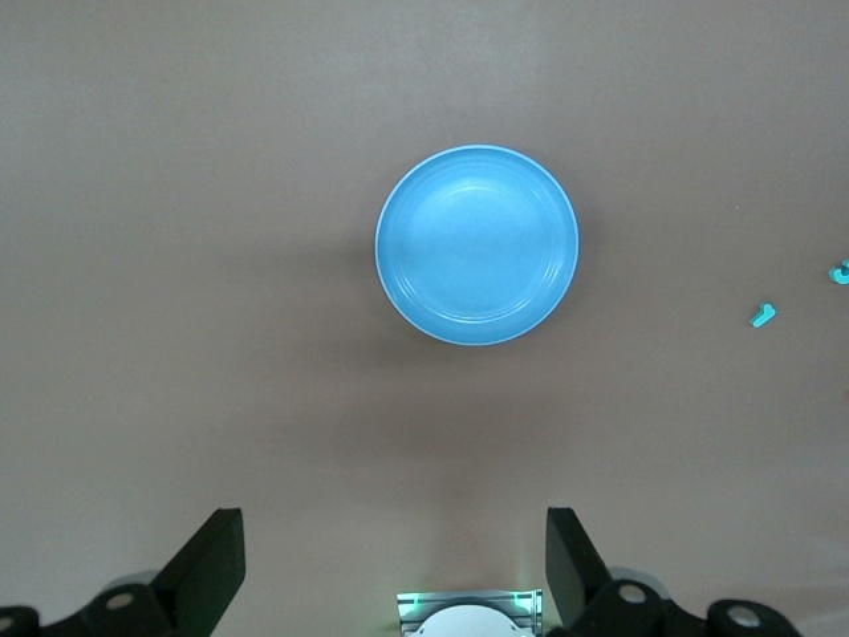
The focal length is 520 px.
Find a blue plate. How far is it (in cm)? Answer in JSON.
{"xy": [475, 242], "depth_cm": 51.6}
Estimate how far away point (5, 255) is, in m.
0.533
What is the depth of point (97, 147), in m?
0.496
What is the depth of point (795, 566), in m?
0.658
